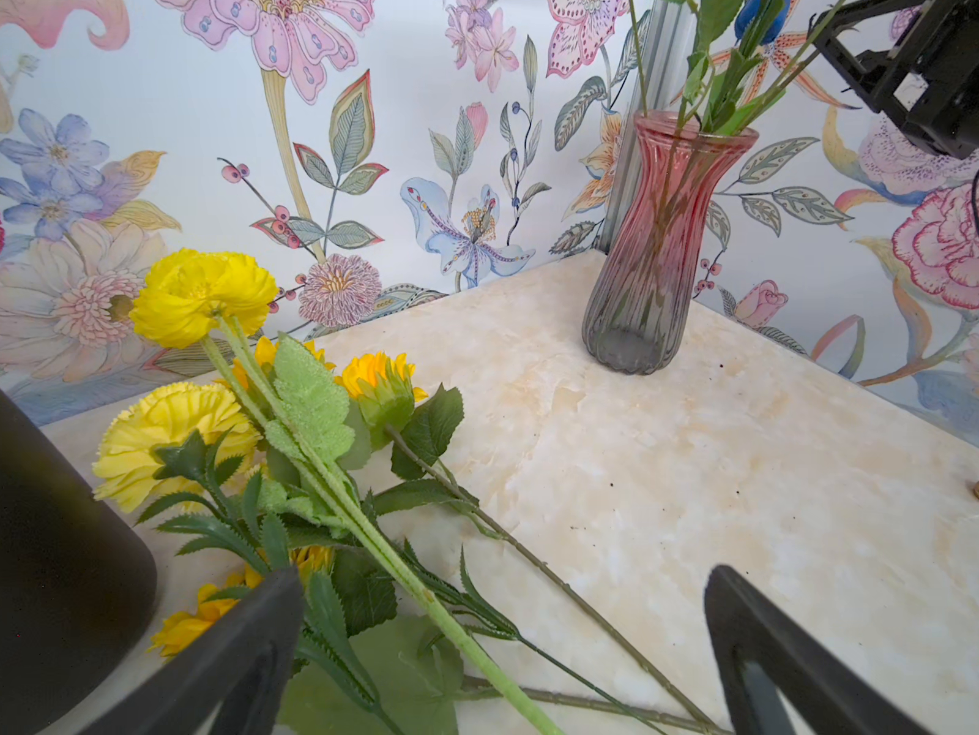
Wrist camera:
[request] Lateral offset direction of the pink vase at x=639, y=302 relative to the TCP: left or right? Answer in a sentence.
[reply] To center on the pink vase at x=639, y=302, the arm must translate right.
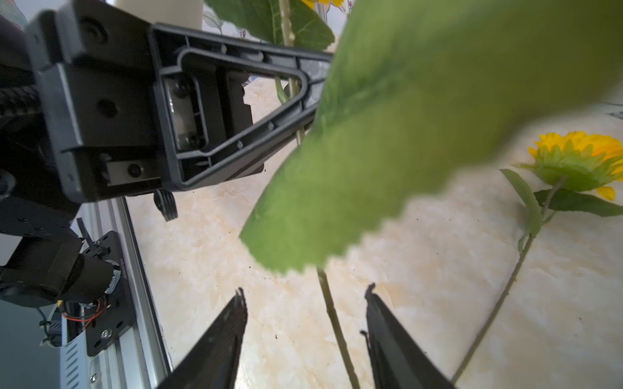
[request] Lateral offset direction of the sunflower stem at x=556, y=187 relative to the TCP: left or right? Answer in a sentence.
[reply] To center on the sunflower stem at x=556, y=187, the arm must translate right.
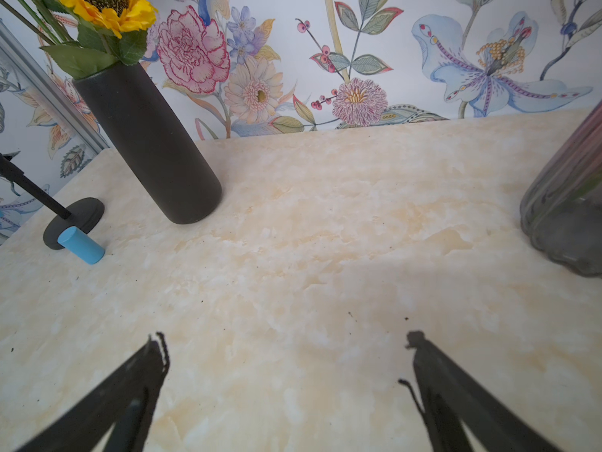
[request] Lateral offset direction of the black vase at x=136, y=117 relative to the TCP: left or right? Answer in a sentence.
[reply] To center on the black vase at x=136, y=117, the arm must translate left.
